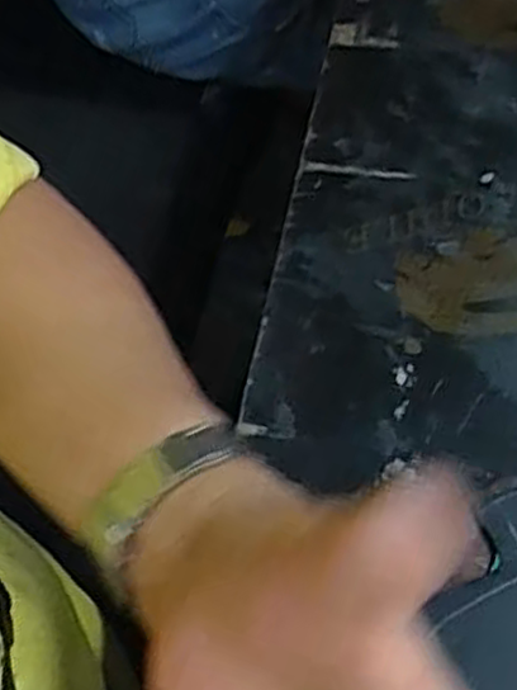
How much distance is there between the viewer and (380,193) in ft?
1.290

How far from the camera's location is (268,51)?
699 mm

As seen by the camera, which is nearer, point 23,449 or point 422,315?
point 23,449

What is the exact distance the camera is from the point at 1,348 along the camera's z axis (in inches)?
11.85

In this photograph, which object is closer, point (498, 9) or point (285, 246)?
point (285, 246)

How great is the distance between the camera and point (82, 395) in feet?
0.902

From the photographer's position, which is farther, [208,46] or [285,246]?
[208,46]

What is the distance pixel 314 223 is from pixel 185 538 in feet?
0.621

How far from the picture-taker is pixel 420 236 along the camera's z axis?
1.243ft

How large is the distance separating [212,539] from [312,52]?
52.1 centimetres

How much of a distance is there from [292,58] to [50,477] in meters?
0.491

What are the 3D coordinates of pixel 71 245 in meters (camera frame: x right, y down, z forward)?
(-0.069, -0.036, 0.332)

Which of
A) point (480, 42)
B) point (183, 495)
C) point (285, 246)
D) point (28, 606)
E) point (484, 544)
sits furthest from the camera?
point (480, 42)

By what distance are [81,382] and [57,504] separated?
3.9cm

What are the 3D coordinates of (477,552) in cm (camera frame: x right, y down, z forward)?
(7.1, 6.8, 28.2)

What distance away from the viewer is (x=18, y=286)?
0.307 metres

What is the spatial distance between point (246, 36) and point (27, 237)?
17.11 inches

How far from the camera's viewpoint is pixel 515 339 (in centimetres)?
34.9

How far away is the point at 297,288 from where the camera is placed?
0.372 m

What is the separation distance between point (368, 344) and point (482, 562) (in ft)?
0.351

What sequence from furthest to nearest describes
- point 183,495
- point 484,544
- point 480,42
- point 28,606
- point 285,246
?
point 480,42, point 285,246, point 28,606, point 484,544, point 183,495

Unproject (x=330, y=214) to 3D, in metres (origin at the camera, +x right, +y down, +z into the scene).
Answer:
(0.032, -0.057, 0.389)

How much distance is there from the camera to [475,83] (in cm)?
42.3
